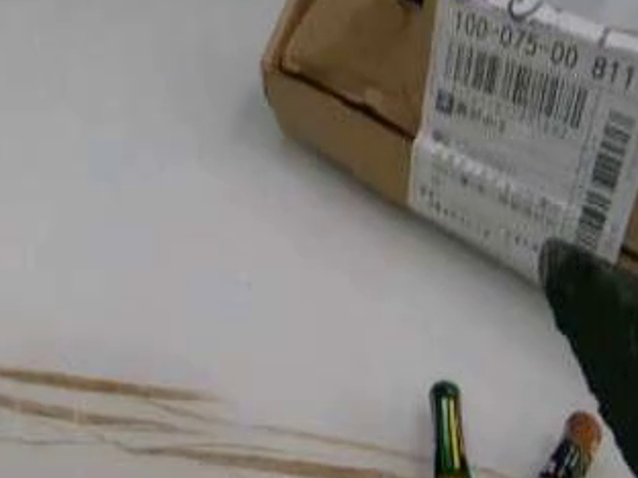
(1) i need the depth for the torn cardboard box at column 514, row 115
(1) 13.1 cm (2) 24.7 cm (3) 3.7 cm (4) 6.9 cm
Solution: (2)
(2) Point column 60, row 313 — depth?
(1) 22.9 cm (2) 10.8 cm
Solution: (1)
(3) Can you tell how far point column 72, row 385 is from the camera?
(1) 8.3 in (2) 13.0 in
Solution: (1)
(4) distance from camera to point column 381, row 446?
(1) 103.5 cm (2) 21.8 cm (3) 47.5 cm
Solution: (2)
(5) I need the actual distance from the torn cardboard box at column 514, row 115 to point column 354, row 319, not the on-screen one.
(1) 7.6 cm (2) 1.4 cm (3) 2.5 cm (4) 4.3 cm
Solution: (1)
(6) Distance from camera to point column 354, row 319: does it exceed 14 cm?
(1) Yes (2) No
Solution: (1)
